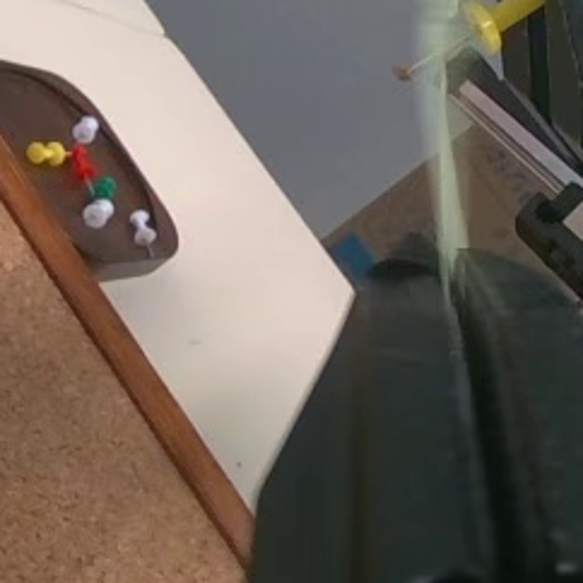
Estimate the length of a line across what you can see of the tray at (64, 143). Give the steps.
True size ~ 9.3 cm
Endpoints: (8, 60), (149, 270)
Size in the image = sqrt((149 - 8)**2 + (270 - 60)**2) = 253 px
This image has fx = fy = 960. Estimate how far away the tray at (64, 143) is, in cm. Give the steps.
Depth = focal length * true size / size in the image = 960 * 9.3 / 253 = 35.3 cm
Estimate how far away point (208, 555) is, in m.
0.25
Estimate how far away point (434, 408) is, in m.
0.07
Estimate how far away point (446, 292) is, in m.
0.09
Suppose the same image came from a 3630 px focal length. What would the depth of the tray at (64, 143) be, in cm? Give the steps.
Depth = focal length * true size / size in the image = 3630 * 9.3 / 253 = 133.4 cm
